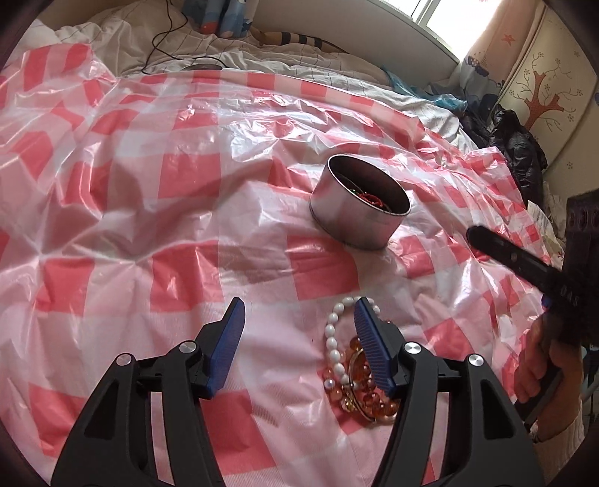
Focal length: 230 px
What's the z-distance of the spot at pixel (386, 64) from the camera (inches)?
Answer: ~33.0 in.
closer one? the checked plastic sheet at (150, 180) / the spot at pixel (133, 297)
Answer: The spot at pixel (133, 297).
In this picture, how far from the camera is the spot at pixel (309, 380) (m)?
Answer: ~0.135 m.
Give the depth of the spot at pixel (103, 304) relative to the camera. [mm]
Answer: ~111 mm.
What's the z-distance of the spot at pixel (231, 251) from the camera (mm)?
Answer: ~161 mm.
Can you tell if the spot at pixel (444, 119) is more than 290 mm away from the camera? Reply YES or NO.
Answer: YES.
